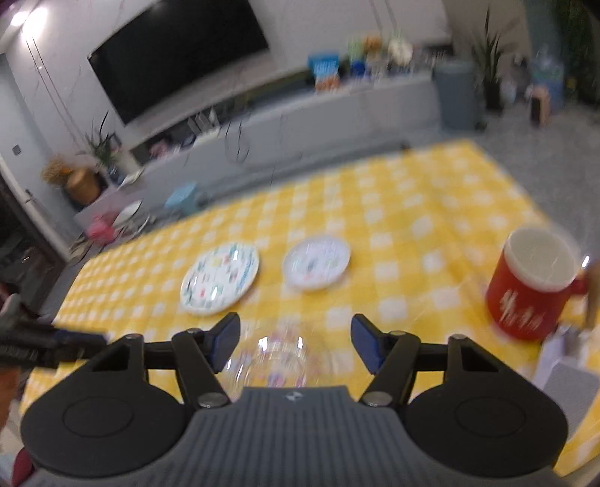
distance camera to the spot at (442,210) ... 36 centimetres
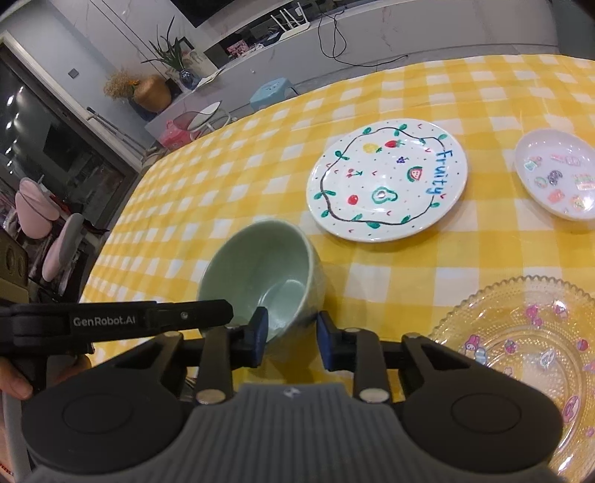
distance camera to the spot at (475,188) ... 18 centimetres
